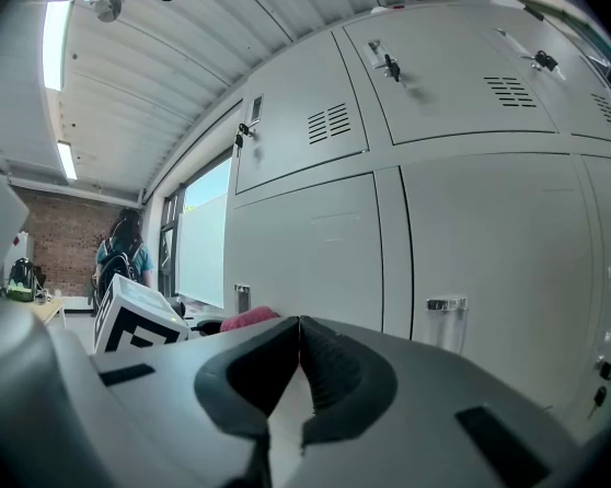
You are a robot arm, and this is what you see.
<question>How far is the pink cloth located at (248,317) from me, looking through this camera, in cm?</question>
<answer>approximately 20.5 cm</answer>
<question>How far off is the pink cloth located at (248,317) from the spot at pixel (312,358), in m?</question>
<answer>approximately 0.143 m</answer>
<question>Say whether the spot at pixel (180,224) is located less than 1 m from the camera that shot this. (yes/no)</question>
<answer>no</answer>
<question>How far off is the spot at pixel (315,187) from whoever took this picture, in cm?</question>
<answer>approximately 22.3 cm</answer>
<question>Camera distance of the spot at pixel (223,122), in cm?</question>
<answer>approximately 125.1 cm</answer>
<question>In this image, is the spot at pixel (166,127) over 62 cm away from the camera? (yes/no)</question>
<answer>yes</answer>
